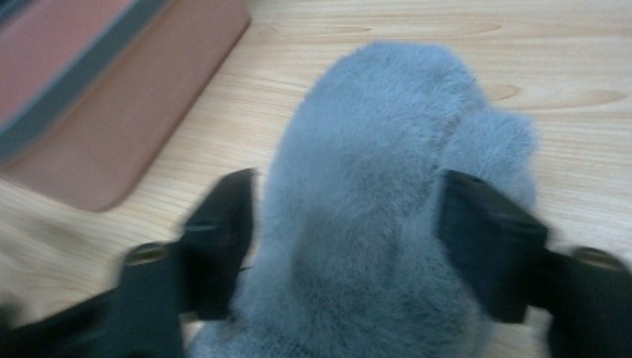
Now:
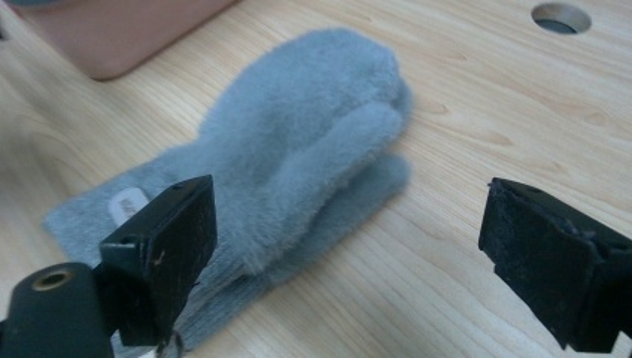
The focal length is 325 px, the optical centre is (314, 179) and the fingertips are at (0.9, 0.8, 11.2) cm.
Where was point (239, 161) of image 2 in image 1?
[355, 268]
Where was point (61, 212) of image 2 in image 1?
out of view
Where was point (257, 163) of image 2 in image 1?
[374, 257]
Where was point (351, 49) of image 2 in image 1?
[401, 62]
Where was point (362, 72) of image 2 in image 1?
[431, 82]
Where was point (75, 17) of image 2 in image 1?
[55, 153]
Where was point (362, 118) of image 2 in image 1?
[482, 139]
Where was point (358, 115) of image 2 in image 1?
[469, 137]
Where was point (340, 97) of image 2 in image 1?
[427, 123]
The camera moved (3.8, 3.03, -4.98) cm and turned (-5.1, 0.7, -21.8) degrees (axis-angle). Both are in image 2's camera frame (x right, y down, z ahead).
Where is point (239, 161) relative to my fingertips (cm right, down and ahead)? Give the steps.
Same point in image 1: (355, 268)
Lens distortion: small
With the camera's turn undone = (355, 268) rotated by (5.1, -0.7, 21.8) degrees = (320, 246)
Shift in y = 246 - 161 = 85 px
Pixels from centre = 246 - 179 = 67 px
Depth = (focal length * move down - pixels from centre * move ahead) / shift = (325 * 3.03 - 67 * (-4.98)) / 85 = (984.75 - (-333.66)) / 85 = 1318.41 / 85 = 15.5 cm
Right of the camera = (x - centre x) * depth / focal length = (239 - 314) * 15.5 / 325 = -3.6 cm
Down from the camera = (y - centre y) * depth / focal length = (161 - 179) * 15.5 / 325 = -0.9 cm
Offset = (right, down, depth) - fingertips = (-3.6, -0.9, 15.5) - (0.9, 0.8, 11.2) = (-4.5, -1.7, 4.3) cm
Between the fingers? no
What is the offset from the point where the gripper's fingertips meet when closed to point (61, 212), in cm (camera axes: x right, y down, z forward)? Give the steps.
Same point in image 1: out of view, so can't triangulate
Depth ≈ 14.4 cm
Right of the camera = (x - centre x) * depth / focal length = (61 - 314) * 14.4 / 325 = -11.2 cm
Down from the camera = (y - centre y) * depth / focal length = (212 - 179) * 14.4 / 325 = 1.5 cm
Offset = (right, down, depth) - fingertips = (-11.2, 1.5, 14.4) - (0.9, 0.8, 11.2) = (-12.1, 0.7, 3.2) cm
Between the fingers? no
